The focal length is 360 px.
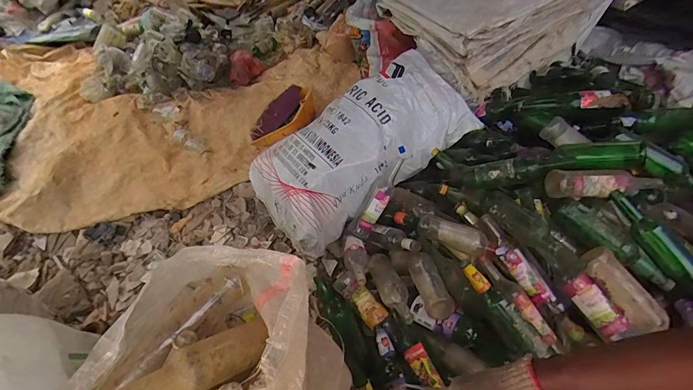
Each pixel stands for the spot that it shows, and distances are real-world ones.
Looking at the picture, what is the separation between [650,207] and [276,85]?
4.635 ft

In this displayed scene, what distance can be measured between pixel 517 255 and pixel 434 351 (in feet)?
1.044

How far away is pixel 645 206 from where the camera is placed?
90.7 centimetres

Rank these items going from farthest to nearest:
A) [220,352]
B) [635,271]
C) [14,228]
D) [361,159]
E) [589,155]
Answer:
[14,228]
[361,159]
[589,155]
[635,271]
[220,352]

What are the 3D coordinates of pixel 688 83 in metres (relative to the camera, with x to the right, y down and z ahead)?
(1.232, -0.403, 1.298)

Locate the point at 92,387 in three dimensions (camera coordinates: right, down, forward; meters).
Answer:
(-0.306, 0.232, 0.434)

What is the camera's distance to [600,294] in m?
0.785

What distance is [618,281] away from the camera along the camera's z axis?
776 millimetres

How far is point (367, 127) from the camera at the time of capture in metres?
1.095

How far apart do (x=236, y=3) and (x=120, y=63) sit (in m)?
0.751

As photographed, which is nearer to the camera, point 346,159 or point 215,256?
point 215,256

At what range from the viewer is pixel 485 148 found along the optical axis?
1.127 meters

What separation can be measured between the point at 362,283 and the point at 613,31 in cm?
142.9

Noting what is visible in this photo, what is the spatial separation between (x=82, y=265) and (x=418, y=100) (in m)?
1.243

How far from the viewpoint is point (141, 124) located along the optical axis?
1.535 m

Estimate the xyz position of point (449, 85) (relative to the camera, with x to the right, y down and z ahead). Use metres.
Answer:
(0.329, -0.351, 1.150)

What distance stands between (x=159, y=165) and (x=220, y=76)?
522 millimetres

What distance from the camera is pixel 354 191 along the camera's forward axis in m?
1.092

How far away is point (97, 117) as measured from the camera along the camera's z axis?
1563mm

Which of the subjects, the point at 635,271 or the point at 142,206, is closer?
the point at 635,271

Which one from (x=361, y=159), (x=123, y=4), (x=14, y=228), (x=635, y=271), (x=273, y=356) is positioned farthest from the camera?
(x=123, y=4)

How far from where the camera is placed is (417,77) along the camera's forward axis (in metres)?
1.147

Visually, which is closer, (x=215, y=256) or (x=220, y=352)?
(x=220, y=352)
